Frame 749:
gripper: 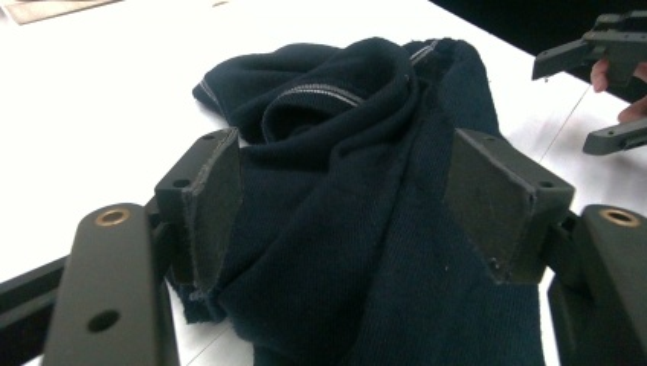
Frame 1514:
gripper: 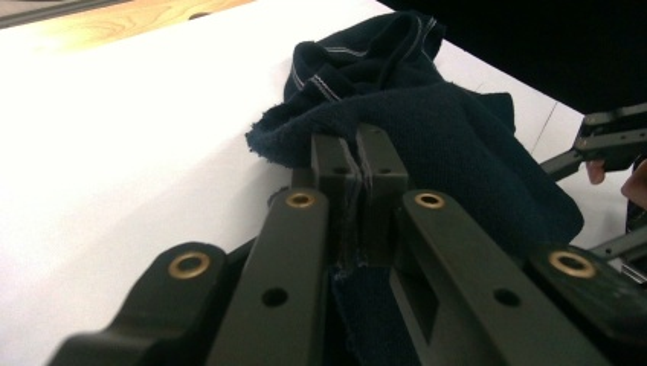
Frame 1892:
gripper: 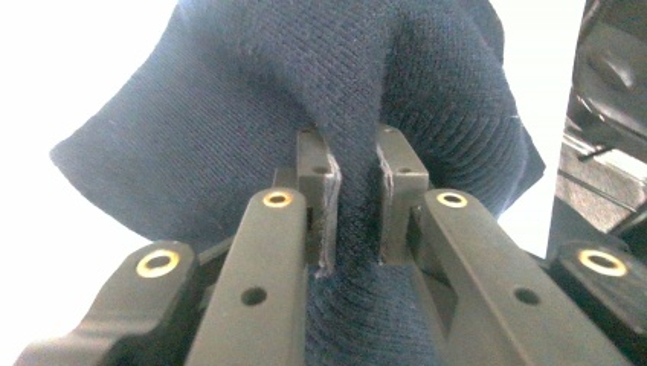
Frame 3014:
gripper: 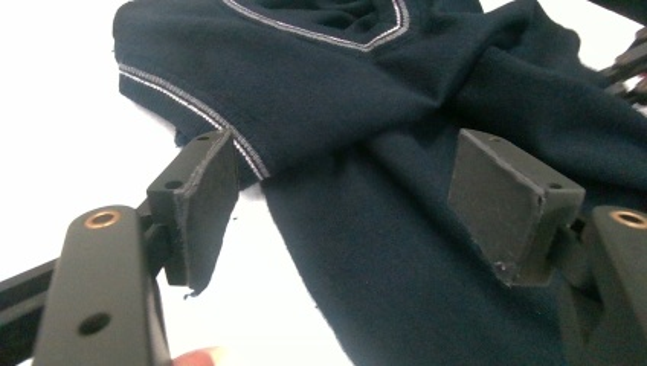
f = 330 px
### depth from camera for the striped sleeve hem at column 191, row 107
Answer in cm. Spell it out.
Twenty-two centimetres

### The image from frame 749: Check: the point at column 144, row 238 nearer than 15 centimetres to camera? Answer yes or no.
Yes

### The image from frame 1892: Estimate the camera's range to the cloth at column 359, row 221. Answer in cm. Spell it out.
Ten centimetres

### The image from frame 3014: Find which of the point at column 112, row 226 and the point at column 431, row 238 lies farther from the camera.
The point at column 431, row 238

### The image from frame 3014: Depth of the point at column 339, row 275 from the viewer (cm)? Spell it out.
Nineteen centimetres

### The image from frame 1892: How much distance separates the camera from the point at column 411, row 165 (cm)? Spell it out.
Nine centimetres

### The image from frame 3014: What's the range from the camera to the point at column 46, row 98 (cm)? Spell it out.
Twenty-three centimetres

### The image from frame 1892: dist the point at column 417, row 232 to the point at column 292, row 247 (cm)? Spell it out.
Three centimetres

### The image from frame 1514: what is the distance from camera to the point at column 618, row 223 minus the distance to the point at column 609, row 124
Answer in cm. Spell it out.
Ten centimetres

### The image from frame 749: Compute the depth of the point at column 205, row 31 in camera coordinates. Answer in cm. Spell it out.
Thirty-six centimetres

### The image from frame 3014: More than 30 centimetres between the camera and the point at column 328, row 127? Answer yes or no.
No

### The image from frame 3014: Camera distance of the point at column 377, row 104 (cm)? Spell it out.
Twenty-three centimetres

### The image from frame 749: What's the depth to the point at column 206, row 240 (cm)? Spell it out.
Nine centimetres

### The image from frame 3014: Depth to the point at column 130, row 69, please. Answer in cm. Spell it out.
Twenty-three centimetres

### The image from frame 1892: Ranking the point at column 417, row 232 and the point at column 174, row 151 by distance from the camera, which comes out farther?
The point at column 174, row 151

